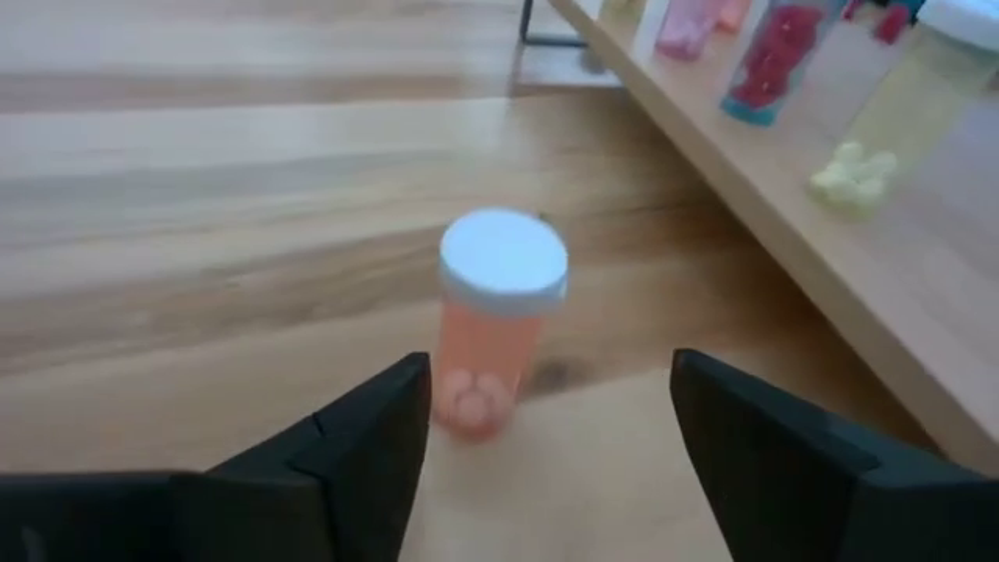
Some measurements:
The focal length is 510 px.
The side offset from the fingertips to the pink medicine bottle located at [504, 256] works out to 1 centimeter left.
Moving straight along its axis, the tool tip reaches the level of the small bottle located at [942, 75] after 5 centimeters.
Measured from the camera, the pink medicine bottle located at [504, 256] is 10 centimeters away.
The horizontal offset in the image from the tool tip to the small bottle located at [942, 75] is 11 centimeters right.
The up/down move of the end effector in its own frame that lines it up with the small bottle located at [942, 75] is 6 centimeters up.
